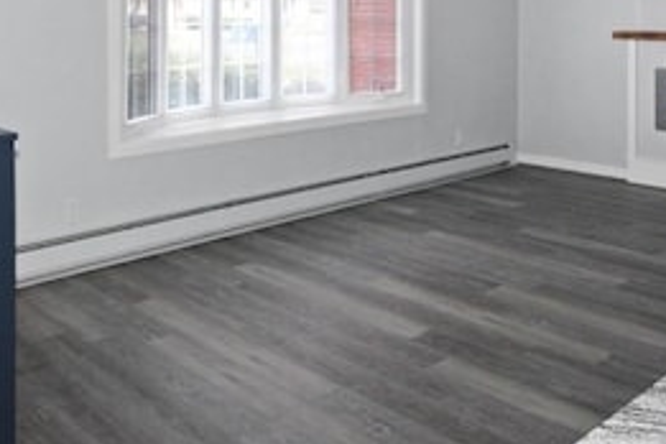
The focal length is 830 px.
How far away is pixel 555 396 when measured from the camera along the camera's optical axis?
3.40 metres

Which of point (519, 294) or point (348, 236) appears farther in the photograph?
point (348, 236)

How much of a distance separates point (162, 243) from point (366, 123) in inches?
80.7

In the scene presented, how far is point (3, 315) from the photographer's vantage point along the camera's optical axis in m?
2.68

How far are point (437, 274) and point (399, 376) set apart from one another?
4.53ft

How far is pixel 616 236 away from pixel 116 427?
12.4ft

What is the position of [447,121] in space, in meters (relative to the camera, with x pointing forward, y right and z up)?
(7.22, 0.96, 0.88)

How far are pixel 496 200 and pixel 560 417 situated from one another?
3514 mm

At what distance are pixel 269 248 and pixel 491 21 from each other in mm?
3503

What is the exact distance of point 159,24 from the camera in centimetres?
514

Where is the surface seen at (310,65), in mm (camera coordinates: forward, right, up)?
(6334, -186, 1210)

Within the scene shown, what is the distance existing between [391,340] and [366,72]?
333cm

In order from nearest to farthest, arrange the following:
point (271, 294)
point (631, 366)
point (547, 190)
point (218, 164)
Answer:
point (631, 366), point (271, 294), point (218, 164), point (547, 190)

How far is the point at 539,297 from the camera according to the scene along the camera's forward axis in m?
4.49

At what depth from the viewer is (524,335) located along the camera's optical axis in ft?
13.1

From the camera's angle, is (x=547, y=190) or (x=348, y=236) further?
(x=547, y=190)

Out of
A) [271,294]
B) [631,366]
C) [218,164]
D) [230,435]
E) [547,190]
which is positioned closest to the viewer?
[230,435]

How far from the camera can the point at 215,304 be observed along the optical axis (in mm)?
4227

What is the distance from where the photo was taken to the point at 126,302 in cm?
421

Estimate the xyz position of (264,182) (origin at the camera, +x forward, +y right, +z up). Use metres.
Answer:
(5.69, -0.48, 0.28)

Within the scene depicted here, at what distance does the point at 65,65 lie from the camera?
175 inches

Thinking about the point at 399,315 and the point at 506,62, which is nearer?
the point at 399,315

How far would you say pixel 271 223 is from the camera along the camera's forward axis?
18.9 ft
